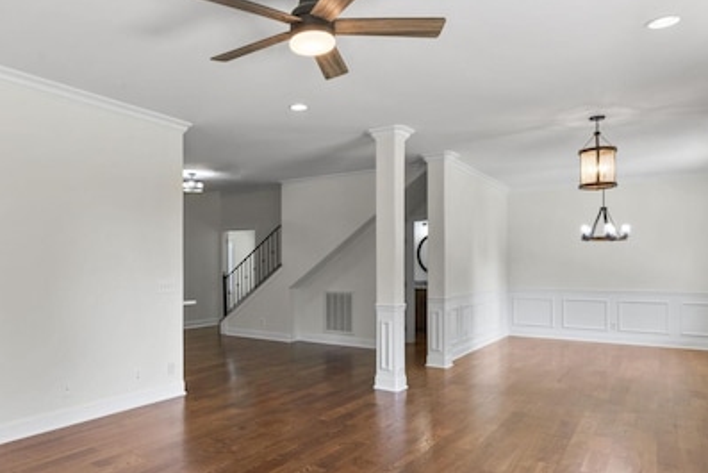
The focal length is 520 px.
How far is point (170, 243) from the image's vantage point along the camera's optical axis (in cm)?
495

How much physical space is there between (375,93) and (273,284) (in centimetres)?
531

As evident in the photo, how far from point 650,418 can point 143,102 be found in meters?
5.26

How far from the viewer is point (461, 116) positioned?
5469 mm

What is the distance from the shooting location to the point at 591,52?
3952 millimetres

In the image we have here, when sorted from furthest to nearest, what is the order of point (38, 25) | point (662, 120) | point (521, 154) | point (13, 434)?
1. point (521, 154)
2. point (662, 120)
3. point (13, 434)
4. point (38, 25)

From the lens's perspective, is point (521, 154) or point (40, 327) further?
point (521, 154)

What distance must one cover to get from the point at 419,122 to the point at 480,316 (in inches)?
169

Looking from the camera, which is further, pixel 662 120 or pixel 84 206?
pixel 662 120

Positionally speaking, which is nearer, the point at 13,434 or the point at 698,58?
the point at 13,434

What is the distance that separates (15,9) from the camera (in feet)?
8.96

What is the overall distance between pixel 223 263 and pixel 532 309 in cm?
611

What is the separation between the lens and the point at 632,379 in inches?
263

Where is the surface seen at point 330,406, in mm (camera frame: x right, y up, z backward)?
(-248, -1642, -5015)

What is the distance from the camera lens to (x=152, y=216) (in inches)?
188

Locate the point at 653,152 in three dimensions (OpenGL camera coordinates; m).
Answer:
(3.77, 1.06, -7.54)

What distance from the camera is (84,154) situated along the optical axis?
416 centimetres

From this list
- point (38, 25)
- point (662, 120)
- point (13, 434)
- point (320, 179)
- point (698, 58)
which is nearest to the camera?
point (38, 25)

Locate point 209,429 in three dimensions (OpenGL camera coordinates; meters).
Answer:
(-1.20, -1.59, -4.10)

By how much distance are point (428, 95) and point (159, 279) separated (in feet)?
9.78

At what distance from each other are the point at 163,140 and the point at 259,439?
9.65ft

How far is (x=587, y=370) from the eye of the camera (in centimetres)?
715

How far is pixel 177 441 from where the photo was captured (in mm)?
3762
